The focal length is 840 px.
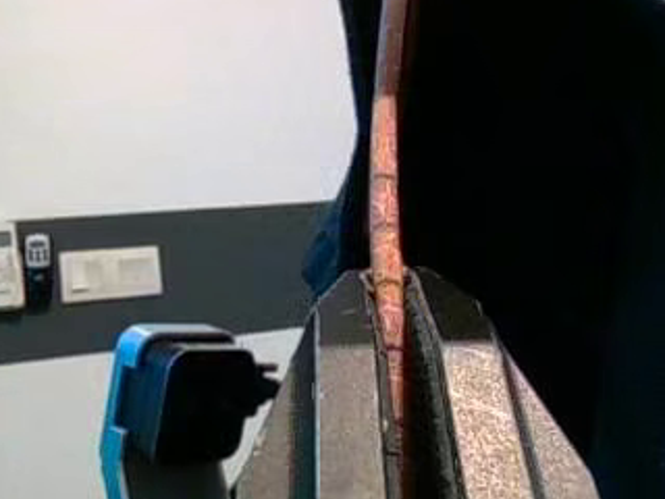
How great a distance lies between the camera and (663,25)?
0.115 meters

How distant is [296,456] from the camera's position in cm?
7.6

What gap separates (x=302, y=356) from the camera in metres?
0.086

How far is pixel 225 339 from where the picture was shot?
0.924 ft

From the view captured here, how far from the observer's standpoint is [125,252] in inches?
47.28

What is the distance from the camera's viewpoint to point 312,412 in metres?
0.080

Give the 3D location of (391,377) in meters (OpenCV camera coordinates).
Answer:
(0.006, 0.013, 0.086)

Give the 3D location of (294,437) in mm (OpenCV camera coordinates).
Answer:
(-3, 17, 78)

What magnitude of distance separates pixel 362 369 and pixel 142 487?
0.691 ft

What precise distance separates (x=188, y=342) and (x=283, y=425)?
19.9cm

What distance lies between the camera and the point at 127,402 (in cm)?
27.4

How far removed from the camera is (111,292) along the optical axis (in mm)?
1192

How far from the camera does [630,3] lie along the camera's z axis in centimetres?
11.4

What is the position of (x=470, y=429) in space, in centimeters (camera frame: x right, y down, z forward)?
(1.3, 1.6, 7.7)
